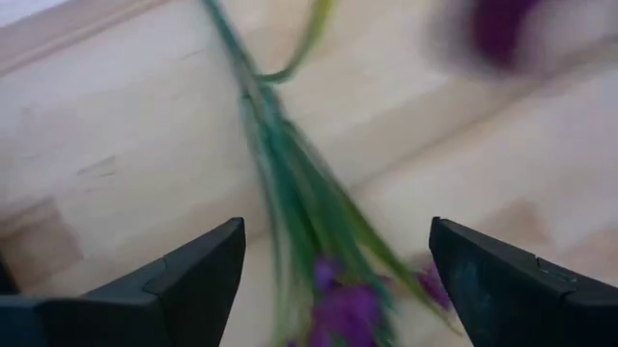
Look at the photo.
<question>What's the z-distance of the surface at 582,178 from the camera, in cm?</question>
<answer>I'd say 20.3 cm.</answer>
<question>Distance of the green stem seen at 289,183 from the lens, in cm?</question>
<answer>The green stem seen at 289,183 sits about 17.8 cm away.</answer>
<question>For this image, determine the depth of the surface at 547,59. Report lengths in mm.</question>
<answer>The surface at 547,59 sits about 203 mm away.</answer>
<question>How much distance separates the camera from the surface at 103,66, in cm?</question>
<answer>I'd estimate 16.8 cm.</answer>
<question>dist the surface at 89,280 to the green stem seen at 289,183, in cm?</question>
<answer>Close to 11.7 cm.</answer>
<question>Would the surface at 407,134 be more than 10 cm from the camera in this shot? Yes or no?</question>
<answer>Yes</answer>
